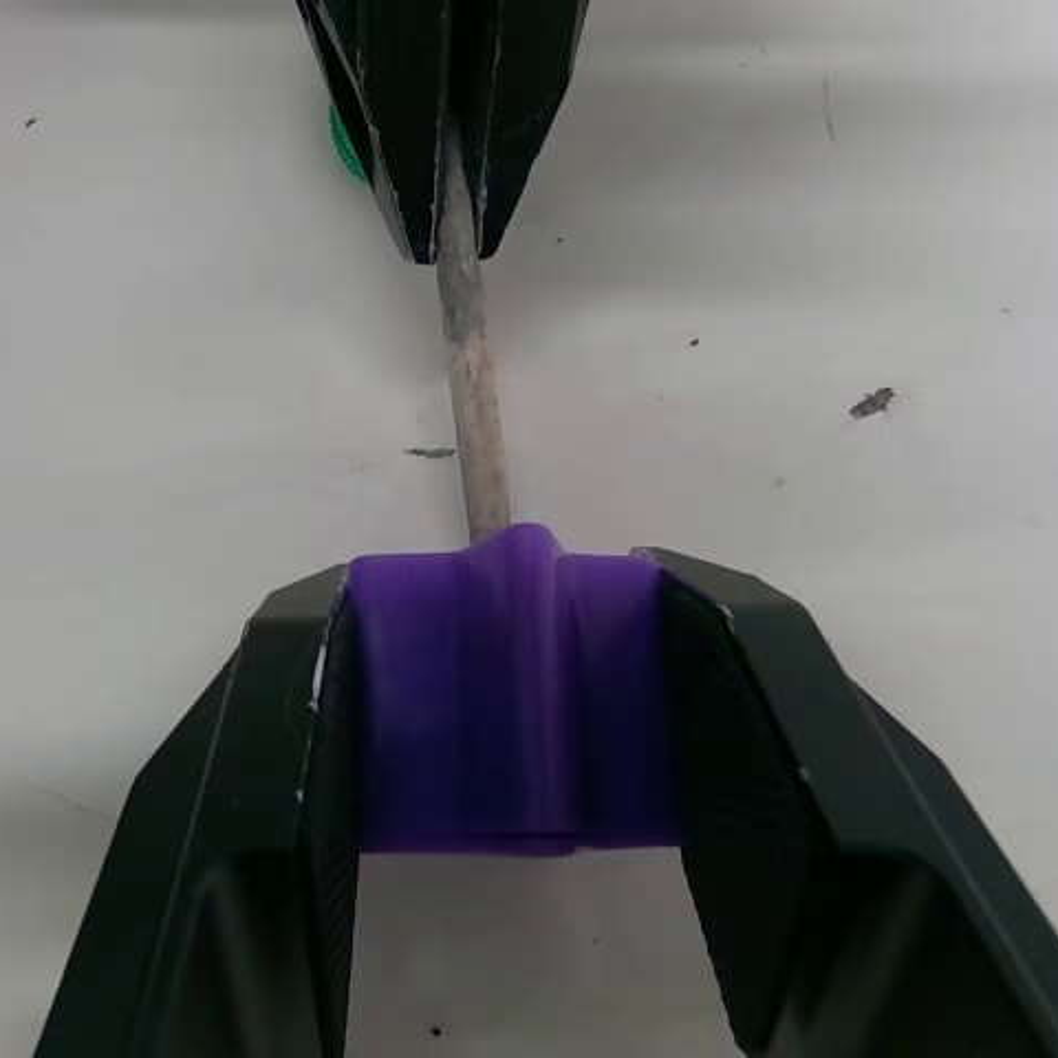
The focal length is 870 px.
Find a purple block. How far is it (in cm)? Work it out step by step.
Location: (512, 715)
Endpoints: (503, 535), (520, 854)
Apparent size = √((520 - 503)² + (854 - 535)²) = 319 px
Real size ≈ 3.0 cm
Depth = focal length · real size / apparent size = 870 · 3.0 / 319 = 8.2 cm
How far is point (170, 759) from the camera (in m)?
0.065
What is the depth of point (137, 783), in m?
0.064
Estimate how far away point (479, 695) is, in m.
0.082
